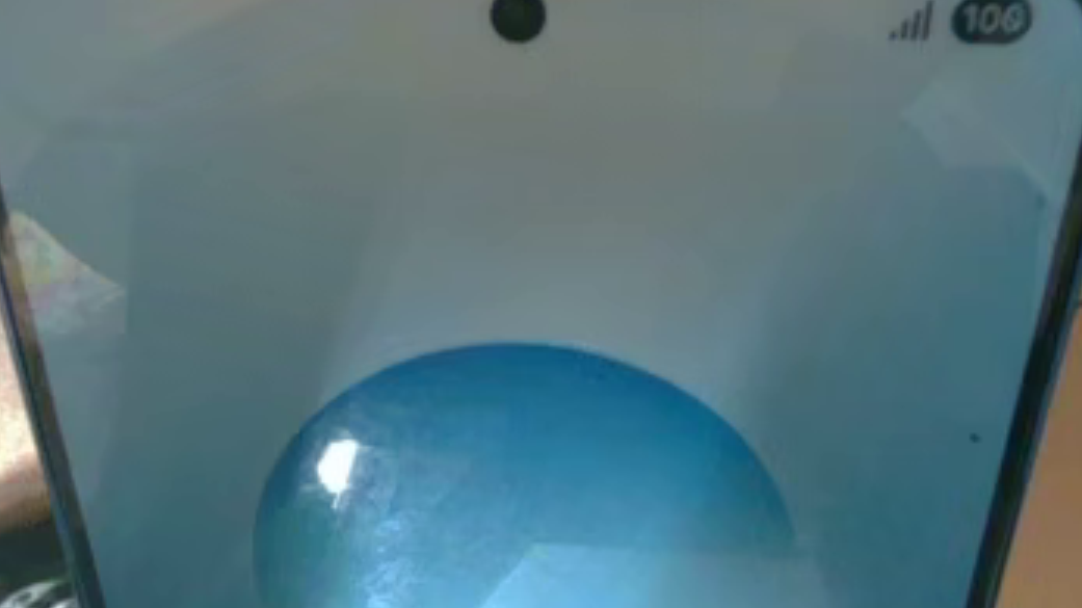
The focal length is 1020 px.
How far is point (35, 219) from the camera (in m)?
0.07
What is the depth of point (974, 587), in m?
0.08
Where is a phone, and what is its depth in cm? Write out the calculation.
Pixel: (537, 235)
Edges: (32, 413), (1043, 413)
Size in pixels = 1043 - 32 = 1011 px
True size ~ 7.7 cm
Distance = focal length * true size / size in pixels = 1020 * 7.7 / 1011 = 7.8 cm
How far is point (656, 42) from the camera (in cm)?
6.5
